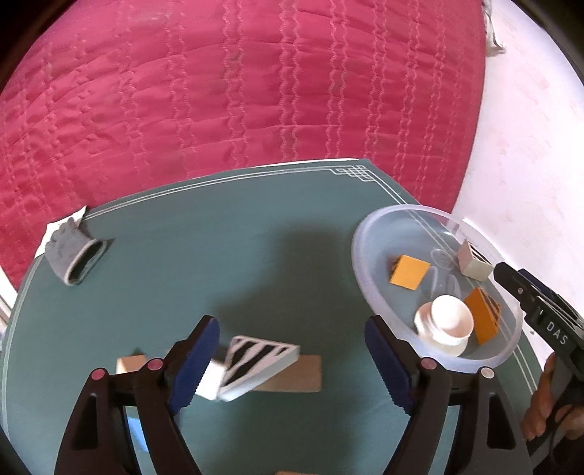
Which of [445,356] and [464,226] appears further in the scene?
[464,226]

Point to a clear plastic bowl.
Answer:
(365,256)

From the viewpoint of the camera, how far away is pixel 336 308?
0.202m

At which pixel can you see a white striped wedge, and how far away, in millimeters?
(473,263), 211 millimeters

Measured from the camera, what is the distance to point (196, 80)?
27.3 centimetres

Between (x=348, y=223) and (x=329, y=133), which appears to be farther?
(x=329, y=133)

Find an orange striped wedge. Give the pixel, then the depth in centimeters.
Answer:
(482,316), 16.5 centimeters

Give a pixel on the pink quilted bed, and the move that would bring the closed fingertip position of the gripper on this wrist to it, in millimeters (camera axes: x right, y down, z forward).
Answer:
(256, 91), offset (-68, -334, 193)

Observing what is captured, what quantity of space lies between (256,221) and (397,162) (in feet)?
1.420

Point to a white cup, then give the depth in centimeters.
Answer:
(447, 323), 16.0 centimeters

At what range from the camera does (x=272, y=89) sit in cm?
32.7

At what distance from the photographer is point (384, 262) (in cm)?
23.8

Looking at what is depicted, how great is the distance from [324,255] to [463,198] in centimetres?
79.2

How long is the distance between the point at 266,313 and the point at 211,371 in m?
0.075

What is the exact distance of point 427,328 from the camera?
0.166 metres

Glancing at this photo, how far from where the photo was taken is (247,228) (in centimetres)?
28.0

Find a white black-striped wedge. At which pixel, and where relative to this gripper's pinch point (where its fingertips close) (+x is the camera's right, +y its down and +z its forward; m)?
(256,362), offset (-0.022, 0.029, -0.006)

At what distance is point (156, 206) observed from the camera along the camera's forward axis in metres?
0.319

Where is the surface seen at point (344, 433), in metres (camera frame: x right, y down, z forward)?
(0.037, 0.128, 0.123)

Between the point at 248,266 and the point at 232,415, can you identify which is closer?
the point at 232,415

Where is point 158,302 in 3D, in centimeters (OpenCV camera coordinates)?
(-13.8, 4.6, 19.8)

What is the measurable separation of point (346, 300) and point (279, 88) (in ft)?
1.244

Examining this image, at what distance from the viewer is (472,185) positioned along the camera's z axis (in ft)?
2.008
